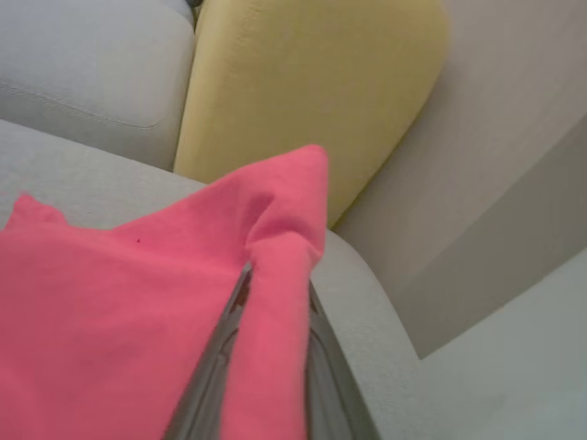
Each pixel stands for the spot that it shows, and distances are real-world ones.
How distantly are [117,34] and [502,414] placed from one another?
1.06 metres

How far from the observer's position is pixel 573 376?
0.44 metres

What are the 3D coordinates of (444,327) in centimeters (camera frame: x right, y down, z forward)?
(27.4, 19.5, 55.2)

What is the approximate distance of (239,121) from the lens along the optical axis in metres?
0.41

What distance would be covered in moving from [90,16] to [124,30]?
74 mm

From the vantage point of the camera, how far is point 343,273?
15.03 inches

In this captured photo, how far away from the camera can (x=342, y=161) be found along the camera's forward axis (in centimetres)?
48.1

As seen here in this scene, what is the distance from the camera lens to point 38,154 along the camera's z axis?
0.854ft

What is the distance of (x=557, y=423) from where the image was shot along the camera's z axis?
0.43 metres

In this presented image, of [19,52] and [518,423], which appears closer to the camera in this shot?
[19,52]

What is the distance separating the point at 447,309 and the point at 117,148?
1.930 ft

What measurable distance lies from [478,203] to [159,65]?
686 millimetres

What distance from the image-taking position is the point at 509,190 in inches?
14.22

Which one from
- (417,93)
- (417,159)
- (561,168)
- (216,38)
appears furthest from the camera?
(417,159)

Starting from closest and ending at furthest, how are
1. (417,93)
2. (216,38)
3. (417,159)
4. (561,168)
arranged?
1. (561,168)
2. (216,38)
3. (417,93)
4. (417,159)

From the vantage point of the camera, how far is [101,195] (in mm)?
257

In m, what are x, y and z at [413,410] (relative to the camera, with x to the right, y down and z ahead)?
(0.105, 0.167, 0.256)

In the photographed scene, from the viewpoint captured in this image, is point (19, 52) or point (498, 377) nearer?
point (19, 52)

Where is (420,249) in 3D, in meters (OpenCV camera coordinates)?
(0.179, 0.042, 0.438)

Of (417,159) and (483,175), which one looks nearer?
(483,175)

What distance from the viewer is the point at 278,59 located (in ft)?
1.24

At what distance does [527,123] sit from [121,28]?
2.738ft

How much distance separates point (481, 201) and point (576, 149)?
0.10 m
